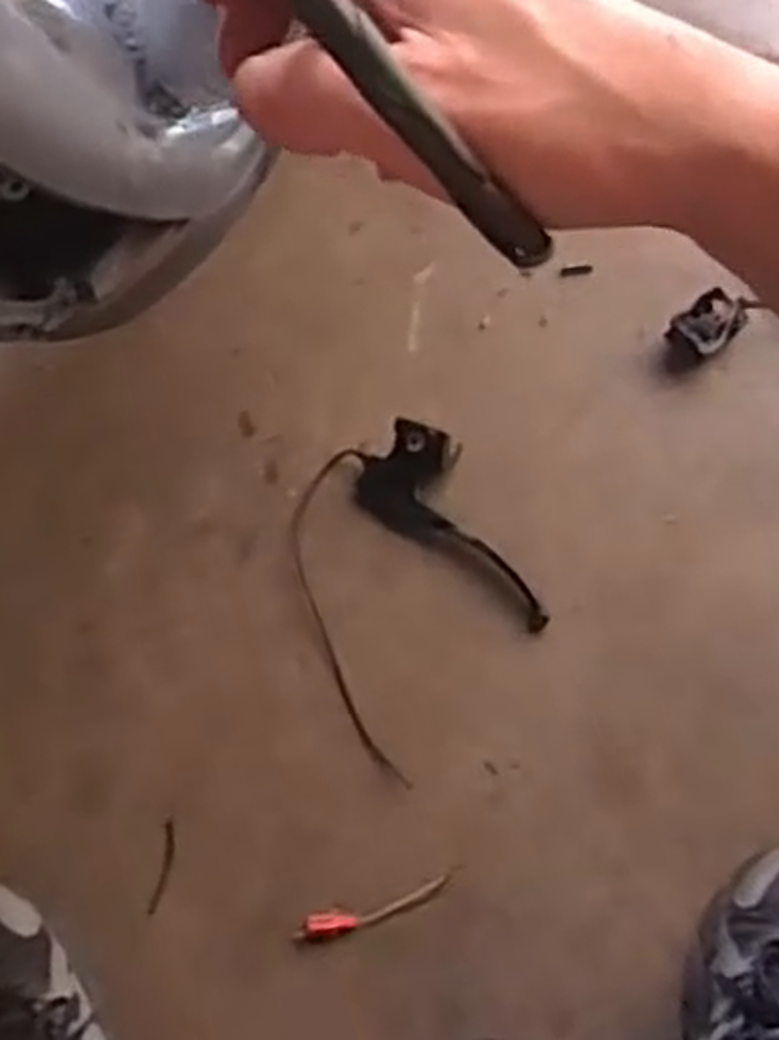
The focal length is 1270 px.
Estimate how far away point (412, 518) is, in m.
0.880
